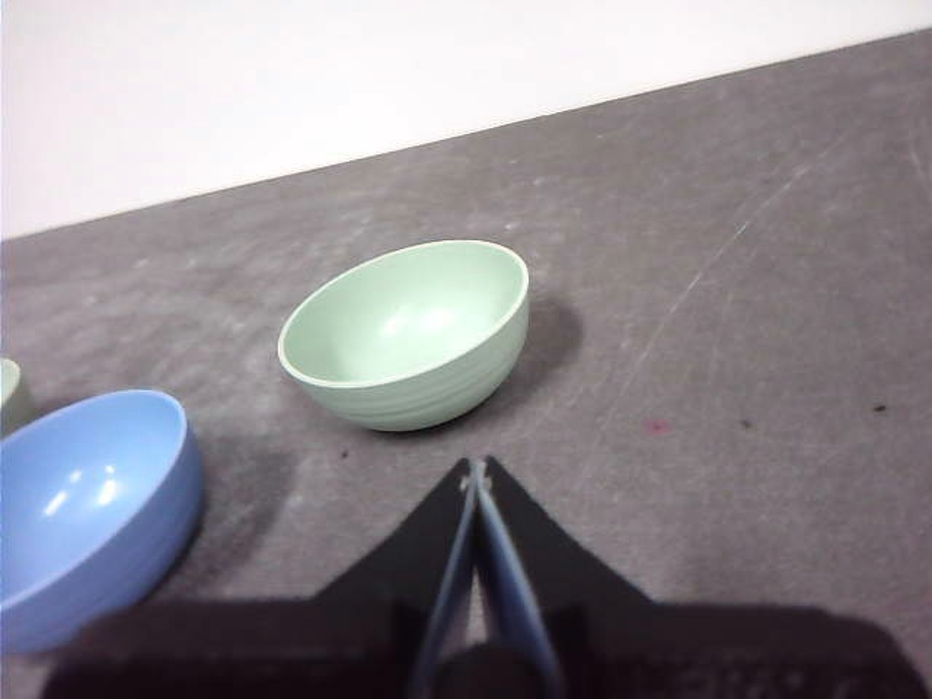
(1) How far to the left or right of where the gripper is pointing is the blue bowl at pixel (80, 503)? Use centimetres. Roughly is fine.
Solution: 21 left
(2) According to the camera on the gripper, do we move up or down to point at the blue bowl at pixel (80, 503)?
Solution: down
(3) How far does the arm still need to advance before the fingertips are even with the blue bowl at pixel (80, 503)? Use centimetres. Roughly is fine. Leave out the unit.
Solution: 19
